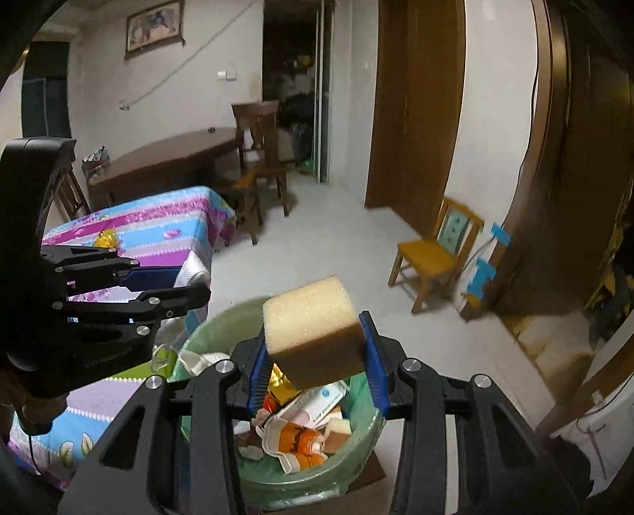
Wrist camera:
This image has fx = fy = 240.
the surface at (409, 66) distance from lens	1.25 m.
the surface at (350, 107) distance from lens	1.92 m.
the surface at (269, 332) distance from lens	0.10 m.
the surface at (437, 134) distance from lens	1.24 m.
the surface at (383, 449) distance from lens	0.65 m.
